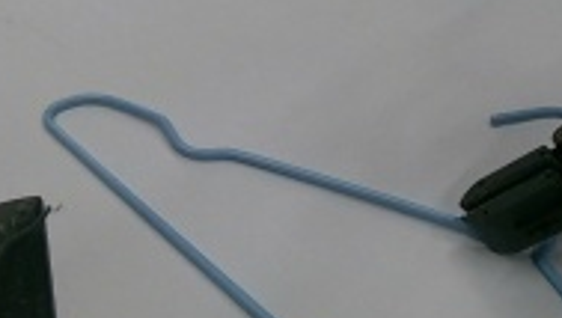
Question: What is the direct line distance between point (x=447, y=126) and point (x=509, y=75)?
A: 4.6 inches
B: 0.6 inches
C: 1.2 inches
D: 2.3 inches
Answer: D: 2.3 inches

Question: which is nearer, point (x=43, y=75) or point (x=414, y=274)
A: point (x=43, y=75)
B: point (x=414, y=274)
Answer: B: point (x=414, y=274)

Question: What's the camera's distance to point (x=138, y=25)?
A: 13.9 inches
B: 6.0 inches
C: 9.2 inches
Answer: A: 13.9 inches

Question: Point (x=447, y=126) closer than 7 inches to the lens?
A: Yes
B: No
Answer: B: No

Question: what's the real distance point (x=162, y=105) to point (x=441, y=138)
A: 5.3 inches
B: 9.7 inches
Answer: A: 5.3 inches

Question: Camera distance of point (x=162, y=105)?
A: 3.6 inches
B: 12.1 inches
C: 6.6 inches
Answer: B: 12.1 inches

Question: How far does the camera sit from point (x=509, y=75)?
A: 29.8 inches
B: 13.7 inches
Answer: B: 13.7 inches

